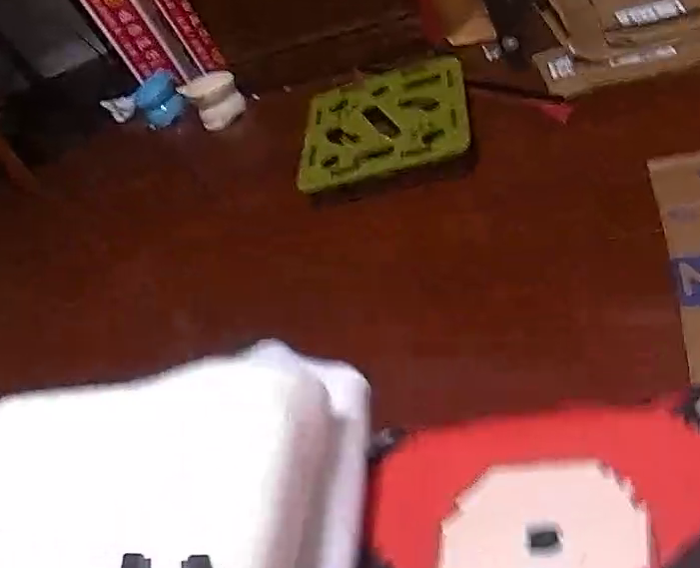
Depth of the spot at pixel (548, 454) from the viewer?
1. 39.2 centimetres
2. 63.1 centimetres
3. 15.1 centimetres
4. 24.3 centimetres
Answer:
4
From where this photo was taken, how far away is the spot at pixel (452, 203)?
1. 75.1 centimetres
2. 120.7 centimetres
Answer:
2
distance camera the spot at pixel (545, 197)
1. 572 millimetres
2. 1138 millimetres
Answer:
2
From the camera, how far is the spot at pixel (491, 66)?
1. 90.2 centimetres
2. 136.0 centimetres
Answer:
2
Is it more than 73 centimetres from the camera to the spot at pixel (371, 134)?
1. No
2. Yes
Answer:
2
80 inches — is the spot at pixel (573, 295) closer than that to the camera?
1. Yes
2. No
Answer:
1
